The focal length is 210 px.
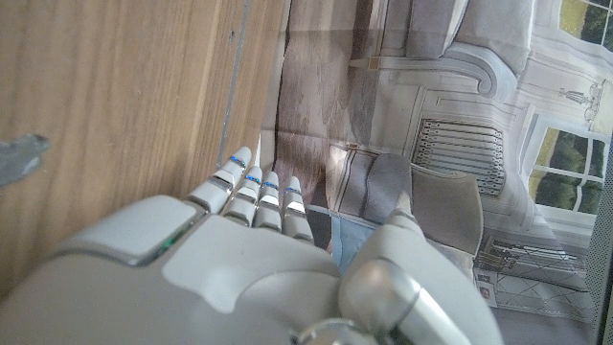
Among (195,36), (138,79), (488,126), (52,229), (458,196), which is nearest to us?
(52,229)

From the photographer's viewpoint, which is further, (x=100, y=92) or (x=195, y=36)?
(x=195, y=36)

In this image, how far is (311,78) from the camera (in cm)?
53.3

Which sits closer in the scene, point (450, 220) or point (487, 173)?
point (487, 173)

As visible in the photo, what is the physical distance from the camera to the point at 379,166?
1.772 feet

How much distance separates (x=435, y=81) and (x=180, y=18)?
1.632 feet

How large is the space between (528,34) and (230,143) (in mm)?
655

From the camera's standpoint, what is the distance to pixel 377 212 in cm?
51.1

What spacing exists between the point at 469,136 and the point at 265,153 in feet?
1.533

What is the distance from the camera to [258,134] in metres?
0.511

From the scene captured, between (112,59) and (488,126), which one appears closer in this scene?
(112,59)

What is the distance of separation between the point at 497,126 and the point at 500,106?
4.2 cm

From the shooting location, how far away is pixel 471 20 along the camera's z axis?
45.2cm

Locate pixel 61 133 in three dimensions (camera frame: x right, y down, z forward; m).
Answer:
(-0.103, -0.017, 0.091)

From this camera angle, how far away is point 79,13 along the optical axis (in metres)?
0.089

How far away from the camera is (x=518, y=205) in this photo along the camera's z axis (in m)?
0.467

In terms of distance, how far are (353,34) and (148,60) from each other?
49.0cm

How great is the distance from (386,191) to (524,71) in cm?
37.5

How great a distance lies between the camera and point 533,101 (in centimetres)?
48.1

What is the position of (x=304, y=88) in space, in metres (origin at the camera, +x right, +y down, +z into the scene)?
(0.004, -0.208, 0.536)

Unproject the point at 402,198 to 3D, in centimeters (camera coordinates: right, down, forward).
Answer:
(25.3, 4.9, 53.4)

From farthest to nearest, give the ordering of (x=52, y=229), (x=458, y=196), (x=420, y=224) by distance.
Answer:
1. (x=420, y=224)
2. (x=458, y=196)
3. (x=52, y=229)

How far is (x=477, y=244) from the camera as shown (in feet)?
1.681
